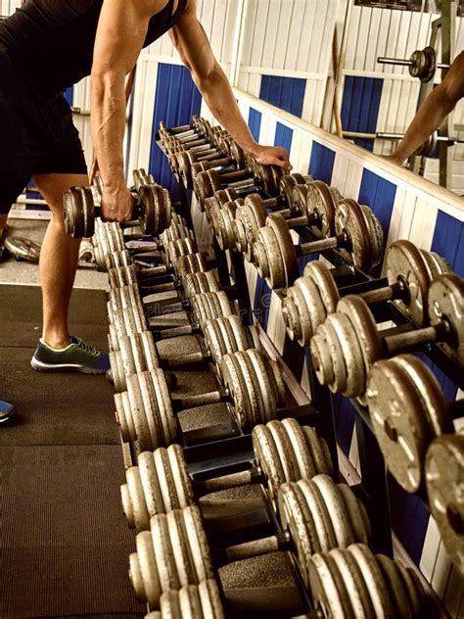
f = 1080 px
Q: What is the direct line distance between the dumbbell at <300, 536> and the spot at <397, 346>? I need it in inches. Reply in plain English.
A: Going straight from the dumbbell at <300, 536> to the spot at <397, 346> covers 15.7 in.
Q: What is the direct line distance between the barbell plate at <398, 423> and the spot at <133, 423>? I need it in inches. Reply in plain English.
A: Going straight from the barbell plate at <398, 423> to the spot at <133, 423> covers 33.4 in.
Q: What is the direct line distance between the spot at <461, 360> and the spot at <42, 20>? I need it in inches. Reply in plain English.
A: Going straight from the spot at <461, 360> to the spot at <42, 20> covers 58.1 in.
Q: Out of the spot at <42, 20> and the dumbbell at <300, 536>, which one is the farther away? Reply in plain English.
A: Of the spot at <42, 20> and the dumbbell at <300, 536>, the one with the larger depth is the spot at <42, 20>.
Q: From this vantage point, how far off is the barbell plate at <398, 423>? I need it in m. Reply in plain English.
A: From the viewpoint of this photo, the barbell plate at <398, 423> is 1.763 m away.
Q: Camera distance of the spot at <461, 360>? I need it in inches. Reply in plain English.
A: From the lens, the spot at <461, 360> is about 76.9 in away.
